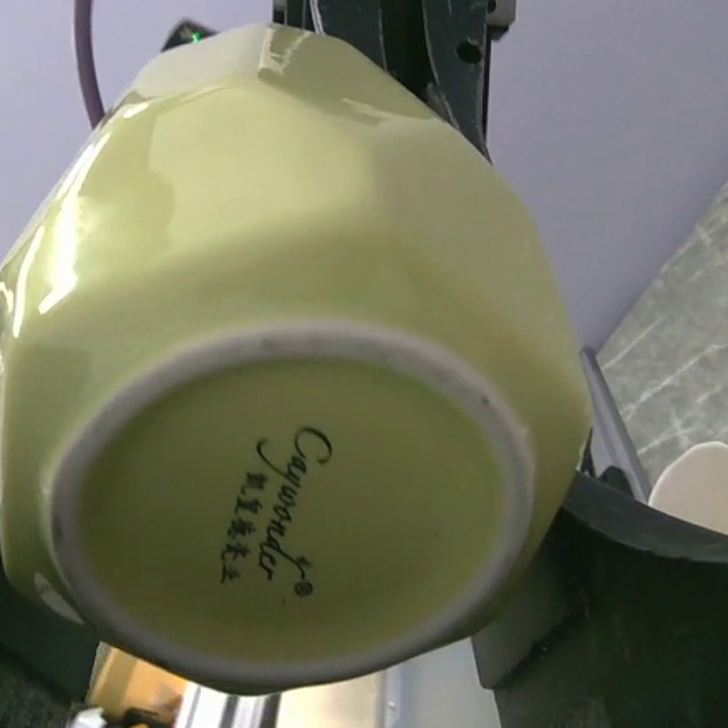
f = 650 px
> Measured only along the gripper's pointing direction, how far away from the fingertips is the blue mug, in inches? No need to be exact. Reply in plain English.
I'd say 3 inches.
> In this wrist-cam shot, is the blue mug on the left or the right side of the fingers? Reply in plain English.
Easy: right.
